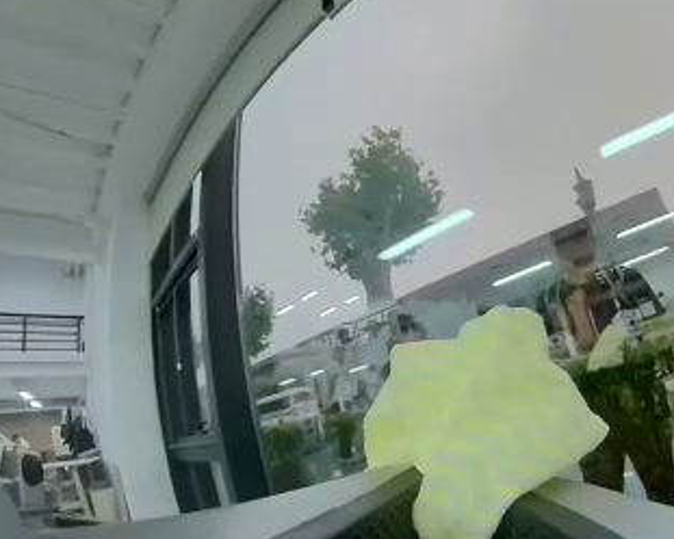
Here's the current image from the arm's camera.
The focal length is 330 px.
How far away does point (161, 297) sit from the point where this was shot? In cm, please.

173.6 cm

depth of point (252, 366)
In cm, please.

114.6 cm

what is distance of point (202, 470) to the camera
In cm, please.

159.5 cm

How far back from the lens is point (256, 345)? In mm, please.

1166 mm

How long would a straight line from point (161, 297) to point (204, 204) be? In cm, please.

69.0 cm

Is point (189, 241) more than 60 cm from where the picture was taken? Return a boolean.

True

